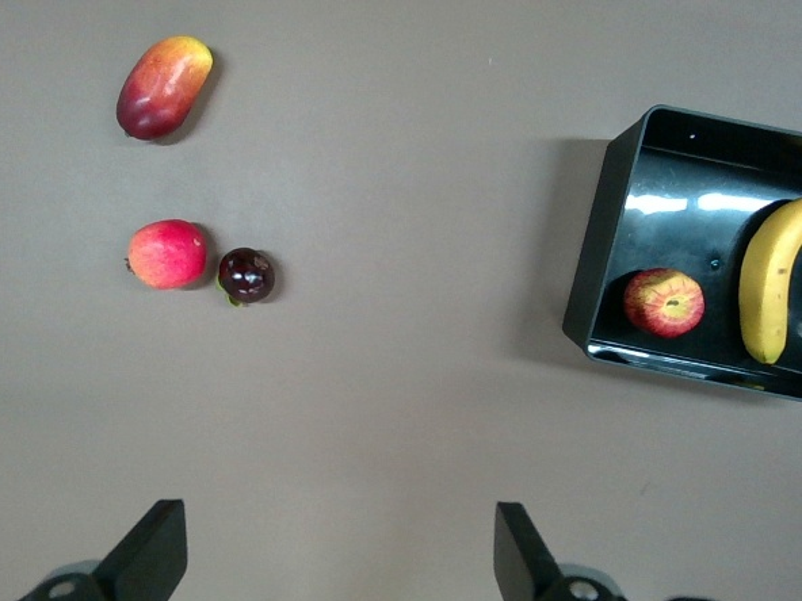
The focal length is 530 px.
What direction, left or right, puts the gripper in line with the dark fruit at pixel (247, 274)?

Left.

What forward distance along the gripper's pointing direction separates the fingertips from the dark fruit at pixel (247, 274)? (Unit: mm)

401 millimeters.

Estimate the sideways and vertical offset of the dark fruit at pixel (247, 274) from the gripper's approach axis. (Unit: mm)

123 millimeters left, then 87 millimeters up.

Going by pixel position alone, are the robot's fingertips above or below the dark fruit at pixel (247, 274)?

Below.

